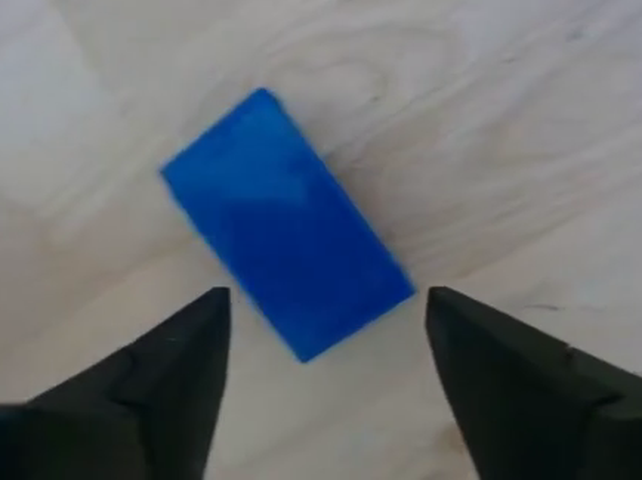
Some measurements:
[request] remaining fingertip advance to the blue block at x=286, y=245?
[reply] 0.7 cm along the approach axis.
